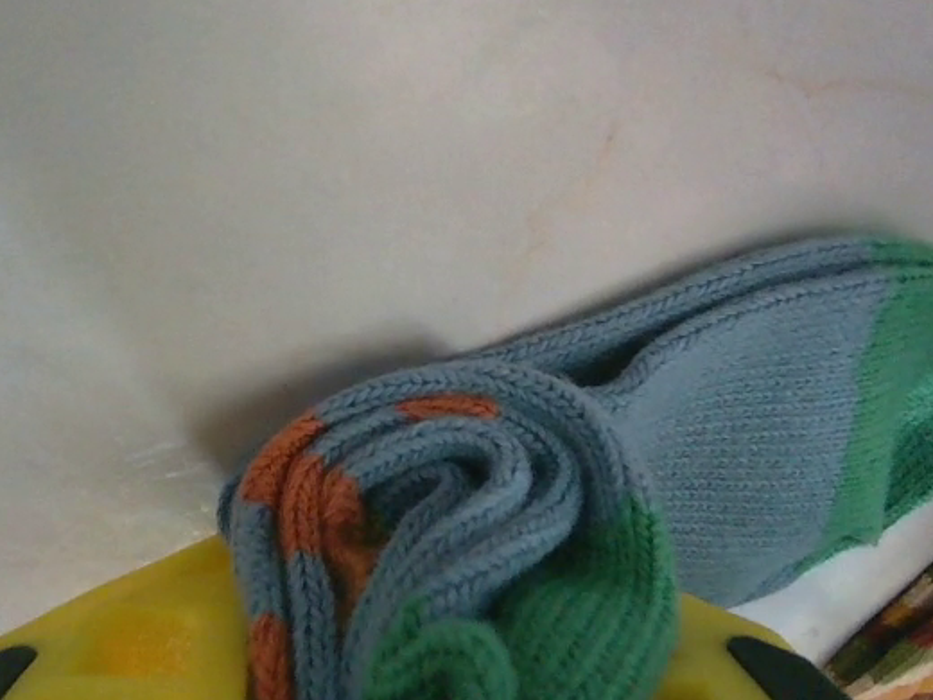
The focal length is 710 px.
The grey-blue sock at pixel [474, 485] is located 1 inch from the end effector's fingertips.
